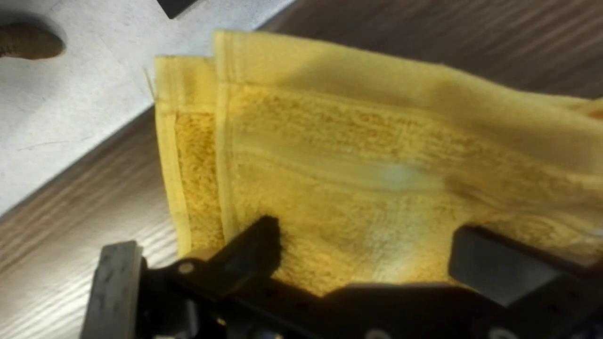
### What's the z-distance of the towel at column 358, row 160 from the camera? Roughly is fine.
Roughly 5 in from the viewpoint.

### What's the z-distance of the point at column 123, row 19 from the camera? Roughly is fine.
Roughly 32 in from the viewpoint.

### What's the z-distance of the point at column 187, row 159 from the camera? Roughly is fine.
Roughly 5 in from the viewpoint.

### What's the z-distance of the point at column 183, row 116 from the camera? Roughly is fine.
Roughly 5 in from the viewpoint.

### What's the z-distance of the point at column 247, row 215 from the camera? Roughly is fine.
Roughly 6 in from the viewpoint.

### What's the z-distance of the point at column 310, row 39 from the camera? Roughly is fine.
Roughly 5 in from the viewpoint.

